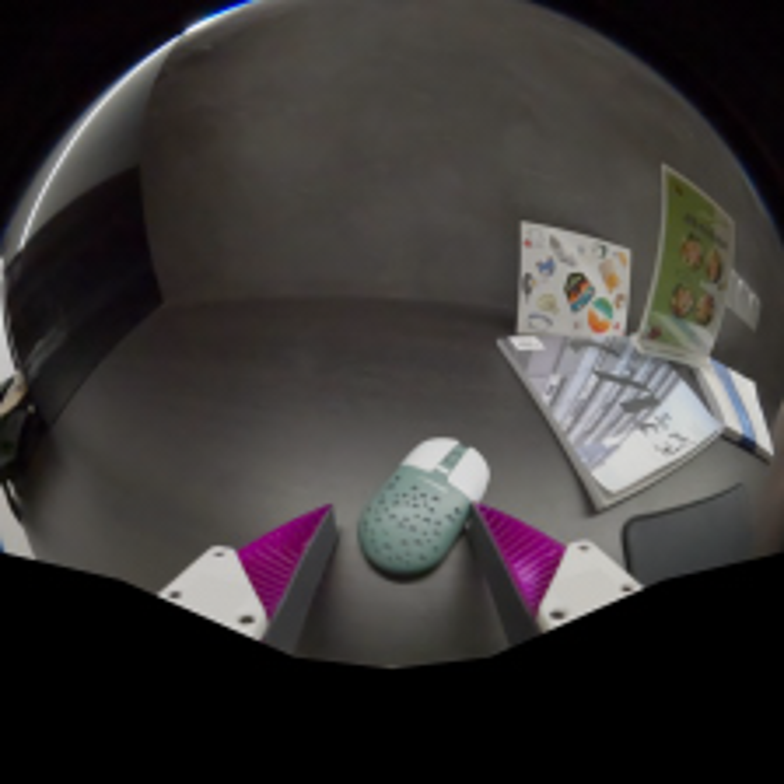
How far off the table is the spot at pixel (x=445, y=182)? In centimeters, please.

19.0 centimeters

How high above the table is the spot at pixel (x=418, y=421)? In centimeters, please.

0.0 centimeters

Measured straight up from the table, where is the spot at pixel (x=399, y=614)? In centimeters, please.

0.0 centimeters

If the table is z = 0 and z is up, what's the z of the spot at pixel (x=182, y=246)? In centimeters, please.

12.5 centimeters

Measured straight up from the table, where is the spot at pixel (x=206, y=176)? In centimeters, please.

25.4 centimeters

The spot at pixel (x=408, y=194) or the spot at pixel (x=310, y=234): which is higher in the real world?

The spot at pixel (x=408, y=194)

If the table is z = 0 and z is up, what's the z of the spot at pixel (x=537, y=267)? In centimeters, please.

9.5 centimeters

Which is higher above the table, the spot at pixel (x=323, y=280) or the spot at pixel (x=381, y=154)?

The spot at pixel (x=381, y=154)

